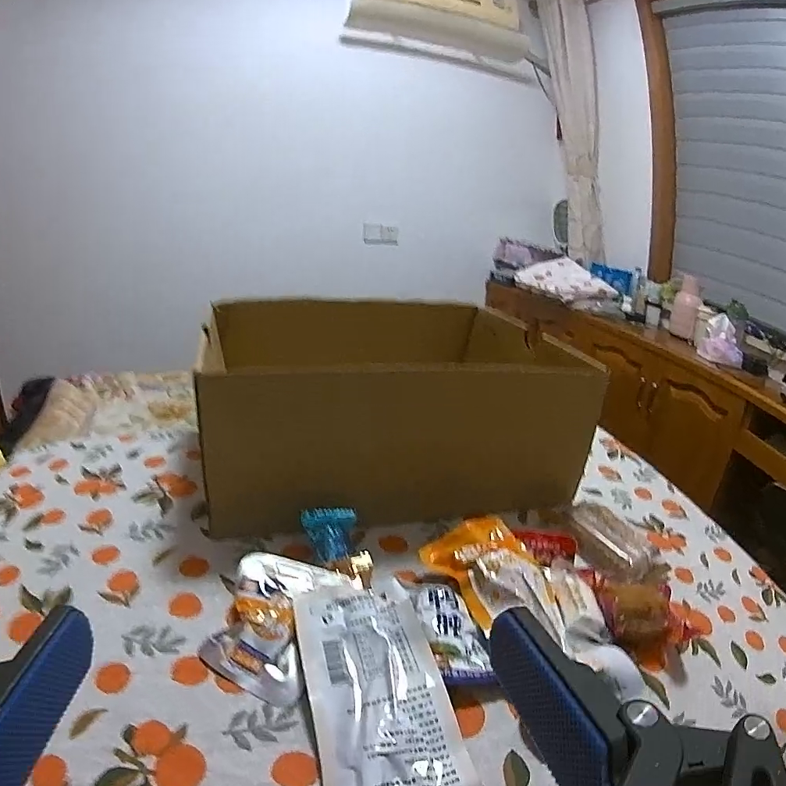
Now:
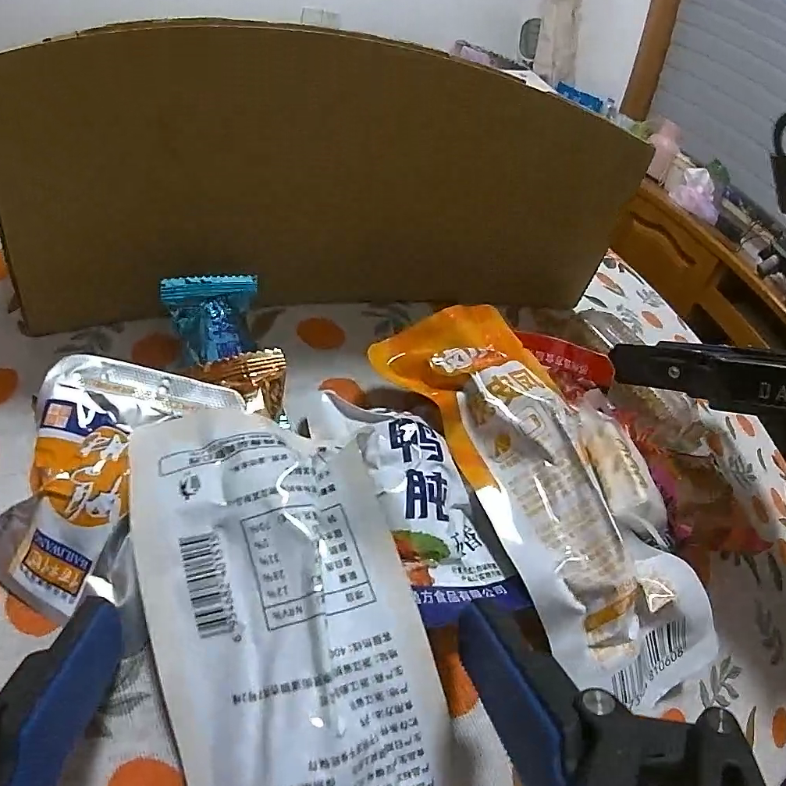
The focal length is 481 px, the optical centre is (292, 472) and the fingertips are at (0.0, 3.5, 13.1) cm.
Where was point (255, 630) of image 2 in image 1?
[359, 680]
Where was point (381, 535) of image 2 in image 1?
[423, 643]
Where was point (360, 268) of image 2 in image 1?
[419, 500]
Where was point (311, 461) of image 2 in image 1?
[387, 608]
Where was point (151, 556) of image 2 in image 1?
[308, 650]
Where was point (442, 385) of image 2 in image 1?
[460, 567]
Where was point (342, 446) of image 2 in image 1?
[403, 602]
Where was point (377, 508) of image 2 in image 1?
[421, 630]
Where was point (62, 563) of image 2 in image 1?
[253, 658]
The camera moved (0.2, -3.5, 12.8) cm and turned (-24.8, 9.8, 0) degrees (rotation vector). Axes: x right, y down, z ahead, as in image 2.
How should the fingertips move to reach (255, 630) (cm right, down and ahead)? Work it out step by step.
In image 1: (359, 680)
Lens distortion: too large to triangulate
Depth ≈ 10.4 cm
Right of the camera ≈ -0.8 cm
Down from the camera ≈ 3.6 cm
Offset = (right, down, depth) − fingertips = (-0.8, 3.6, 10.4) − (0.0, 3.5, 13.1) = (-0.8, 0.1, -2.7) cm
If I closed now, would that point be between the fingertips? maybe
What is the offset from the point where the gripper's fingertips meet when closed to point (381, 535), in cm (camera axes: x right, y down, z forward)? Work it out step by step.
In image 1: (423, 643)
Lens distortion: too large to triangulate
Depth ≈ 11.9 cm
Right of the camera = (x − centre x) × depth / focal length = (381 − 292) × 11.9 / 481 = 2.2 cm
Down from the camera = (y − centre y) × depth / focal length = (535 − 472) × 11.9 / 481 = 1.6 cm
Offset = (right, down, depth) − fingertips = (2.2, 1.6, 11.9) − (0.0, 3.5, 13.1) = (2.2, -1.9, -1.2) cm
If I closed now, would that point be between the fingertips? no
